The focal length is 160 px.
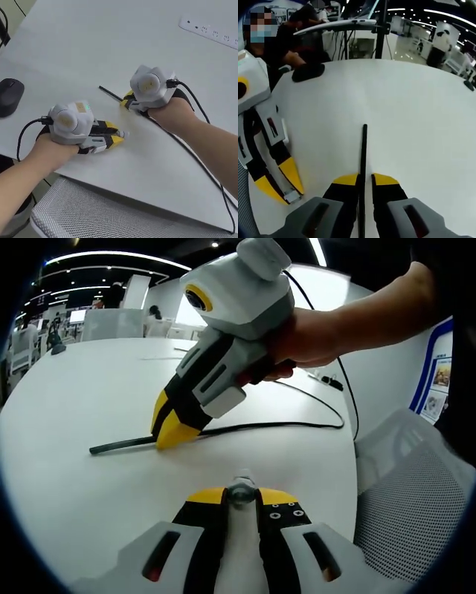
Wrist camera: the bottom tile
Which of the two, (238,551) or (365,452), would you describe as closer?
(238,551)

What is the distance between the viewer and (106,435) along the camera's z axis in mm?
126

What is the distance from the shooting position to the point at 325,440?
27.9cm

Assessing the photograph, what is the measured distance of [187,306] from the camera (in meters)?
3.539

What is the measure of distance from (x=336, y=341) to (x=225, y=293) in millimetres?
96

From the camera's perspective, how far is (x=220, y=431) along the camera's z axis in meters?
0.202

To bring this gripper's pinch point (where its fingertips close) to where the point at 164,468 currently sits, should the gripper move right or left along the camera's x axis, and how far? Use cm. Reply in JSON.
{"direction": "left", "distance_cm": 7.3}

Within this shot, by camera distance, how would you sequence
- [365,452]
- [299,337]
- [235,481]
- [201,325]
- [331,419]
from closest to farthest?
[299,337] → [235,481] → [365,452] → [331,419] → [201,325]

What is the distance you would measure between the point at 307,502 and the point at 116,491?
7.14 inches

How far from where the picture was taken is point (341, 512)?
131mm

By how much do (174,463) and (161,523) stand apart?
0.086 m

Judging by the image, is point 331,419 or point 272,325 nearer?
point 272,325

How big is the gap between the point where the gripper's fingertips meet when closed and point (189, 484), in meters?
0.049

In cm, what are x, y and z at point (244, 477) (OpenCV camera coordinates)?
(0.3, 5.1, 12.9)

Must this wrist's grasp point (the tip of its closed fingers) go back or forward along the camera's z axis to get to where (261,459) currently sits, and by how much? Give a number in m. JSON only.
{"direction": "forward", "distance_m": 0.065}

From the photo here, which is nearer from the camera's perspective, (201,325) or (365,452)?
(365,452)

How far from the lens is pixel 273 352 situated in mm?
110

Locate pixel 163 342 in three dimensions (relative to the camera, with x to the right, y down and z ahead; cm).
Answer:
(-45.5, -44.8, 76.6)

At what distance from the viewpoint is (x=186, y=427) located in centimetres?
12.9

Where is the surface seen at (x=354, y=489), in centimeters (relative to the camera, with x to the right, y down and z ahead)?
(16.7, 10.6, 17.0)

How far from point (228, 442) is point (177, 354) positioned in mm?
499

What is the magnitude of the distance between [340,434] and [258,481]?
299 millimetres

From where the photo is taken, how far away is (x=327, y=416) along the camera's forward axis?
1.395 feet

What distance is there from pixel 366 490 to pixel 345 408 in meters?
0.611

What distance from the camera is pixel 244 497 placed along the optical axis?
112mm

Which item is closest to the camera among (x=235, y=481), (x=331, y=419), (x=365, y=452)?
(x=235, y=481)

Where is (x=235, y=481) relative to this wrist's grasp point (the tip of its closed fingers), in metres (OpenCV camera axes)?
(-0.008, -0.007, 0.008)
